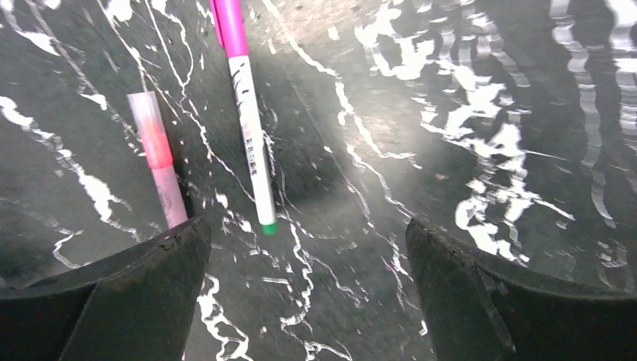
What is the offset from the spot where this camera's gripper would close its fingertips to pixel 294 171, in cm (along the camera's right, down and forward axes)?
(-0.8, -2.5, 4.4)

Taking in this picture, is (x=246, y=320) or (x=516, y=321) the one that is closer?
(x=516, y=321)

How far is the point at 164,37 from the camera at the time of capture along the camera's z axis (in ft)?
0.531

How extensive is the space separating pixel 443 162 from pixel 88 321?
0.637 ft

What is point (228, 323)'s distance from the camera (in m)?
0.223

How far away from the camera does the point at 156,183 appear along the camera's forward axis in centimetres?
17.5

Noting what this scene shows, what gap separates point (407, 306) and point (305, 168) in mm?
133

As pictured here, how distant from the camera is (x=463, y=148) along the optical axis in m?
0.204

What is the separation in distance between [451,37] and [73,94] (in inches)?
8.05

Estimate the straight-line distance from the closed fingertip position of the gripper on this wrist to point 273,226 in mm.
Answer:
53

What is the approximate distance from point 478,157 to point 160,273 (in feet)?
0.635

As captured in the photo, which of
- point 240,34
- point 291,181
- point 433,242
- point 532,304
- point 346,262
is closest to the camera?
point 532,304

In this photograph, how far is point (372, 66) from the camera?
0.181 meters

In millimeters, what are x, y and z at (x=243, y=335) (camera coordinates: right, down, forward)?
(-49, 107, 228)

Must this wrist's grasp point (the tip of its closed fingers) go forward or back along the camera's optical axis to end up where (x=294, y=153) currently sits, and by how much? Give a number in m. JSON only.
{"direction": "forward", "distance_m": 0.041}

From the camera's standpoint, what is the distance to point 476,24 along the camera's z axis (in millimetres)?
181

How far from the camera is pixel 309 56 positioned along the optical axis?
6.86 inches

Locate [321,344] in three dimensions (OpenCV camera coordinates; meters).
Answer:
(0.006, 0.119, 0.240)

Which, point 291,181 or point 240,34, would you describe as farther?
point 291,181

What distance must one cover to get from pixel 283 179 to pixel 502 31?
152mm

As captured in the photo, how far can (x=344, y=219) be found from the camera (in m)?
0.209

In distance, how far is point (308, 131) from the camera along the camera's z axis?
18.7cm

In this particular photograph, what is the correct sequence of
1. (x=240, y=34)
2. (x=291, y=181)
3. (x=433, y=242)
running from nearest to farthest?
1. (x=433, y=242)
2. (x=240, y=34)
3. (x=291, y=181)

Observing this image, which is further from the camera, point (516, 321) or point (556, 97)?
point (556, 97)

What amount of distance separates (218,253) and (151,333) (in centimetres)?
11.0

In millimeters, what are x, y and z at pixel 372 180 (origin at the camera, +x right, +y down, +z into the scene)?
(38, -2, 203)

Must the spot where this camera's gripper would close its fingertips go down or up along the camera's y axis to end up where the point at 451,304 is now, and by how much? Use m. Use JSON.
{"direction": "down", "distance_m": 0.020}
